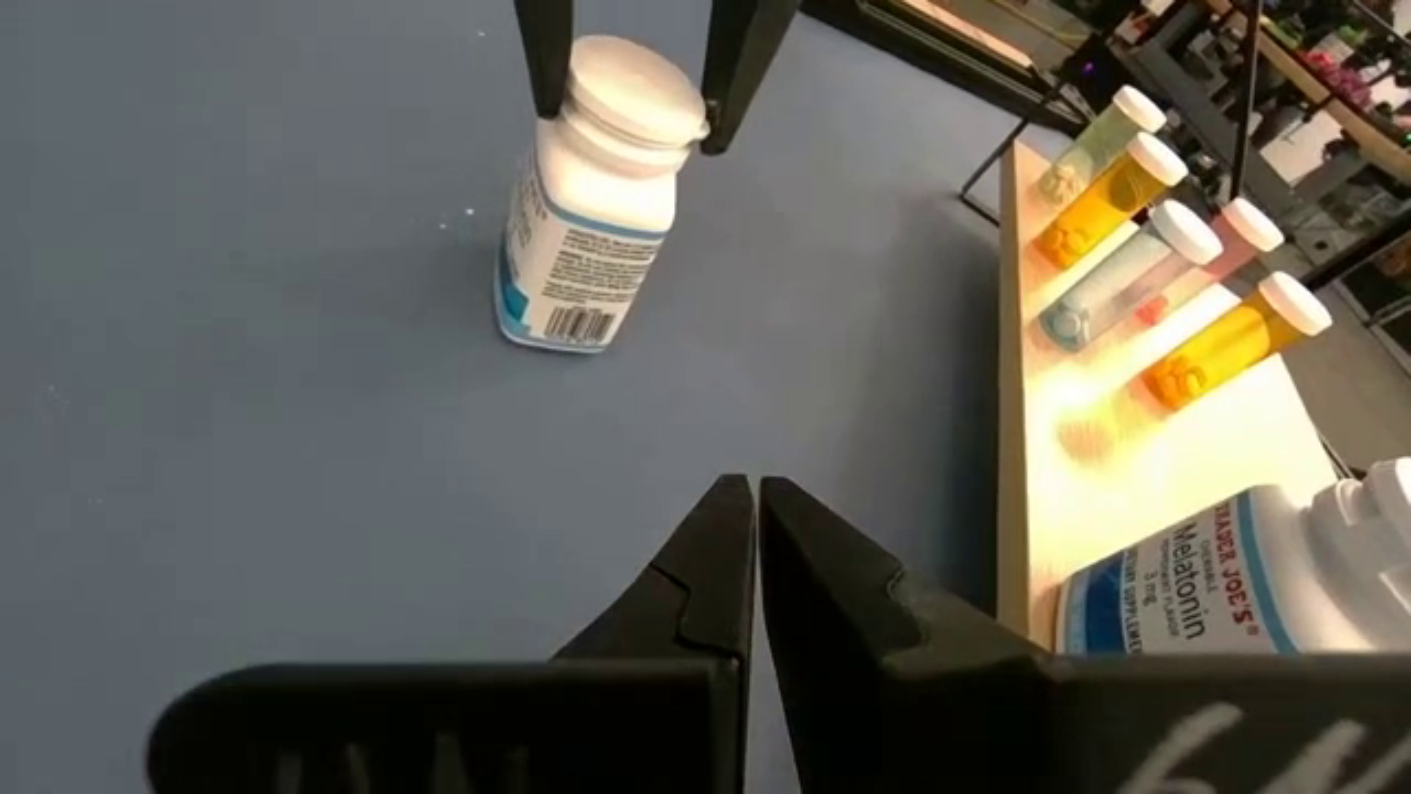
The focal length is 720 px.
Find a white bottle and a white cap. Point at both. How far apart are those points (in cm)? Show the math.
White bottle: pixel (596, 190), depth ≈ 18.1 cm
White cap: pixel (1187, 232), depth ≈ 24.5 cm
Gap across the image ≈ 19.4 cm
Depth gap = 24.5 - 18.1 = 6.4 cm
Distance = √(gap across the image² + depth gap²) = √(19.4² + 6.4²) = 20.4 cm
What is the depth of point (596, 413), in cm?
21.7
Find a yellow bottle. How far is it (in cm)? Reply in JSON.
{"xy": [1143, 173], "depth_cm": 29.4}
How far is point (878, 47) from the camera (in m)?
0.527
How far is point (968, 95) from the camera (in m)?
0.559
